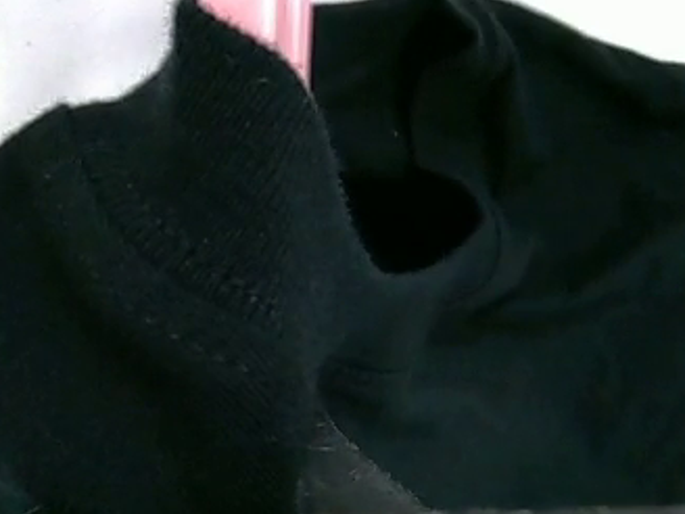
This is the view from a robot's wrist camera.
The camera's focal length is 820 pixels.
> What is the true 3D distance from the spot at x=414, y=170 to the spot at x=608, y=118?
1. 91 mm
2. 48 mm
1
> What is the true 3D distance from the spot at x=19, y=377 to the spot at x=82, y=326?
8 mm
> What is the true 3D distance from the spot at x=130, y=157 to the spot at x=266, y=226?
16 mm
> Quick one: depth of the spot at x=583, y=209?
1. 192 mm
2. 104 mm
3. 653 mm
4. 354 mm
4
